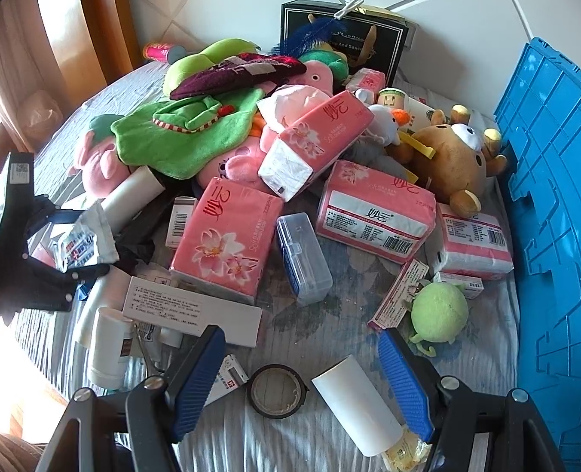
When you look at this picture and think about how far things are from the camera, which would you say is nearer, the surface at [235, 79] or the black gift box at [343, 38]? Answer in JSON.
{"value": "surface at [235, 79]"}
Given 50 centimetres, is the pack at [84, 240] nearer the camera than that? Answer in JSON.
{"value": true}
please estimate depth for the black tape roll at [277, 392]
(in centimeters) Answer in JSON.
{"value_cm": 22.5}
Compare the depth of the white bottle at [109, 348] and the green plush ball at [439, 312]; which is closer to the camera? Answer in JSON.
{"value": "white bottle"}
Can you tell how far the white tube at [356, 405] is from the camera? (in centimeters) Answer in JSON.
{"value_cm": 19.6}
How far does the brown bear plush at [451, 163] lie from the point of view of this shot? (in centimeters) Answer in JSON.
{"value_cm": 27.5}
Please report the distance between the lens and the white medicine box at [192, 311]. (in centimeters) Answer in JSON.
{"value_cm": 23.2}
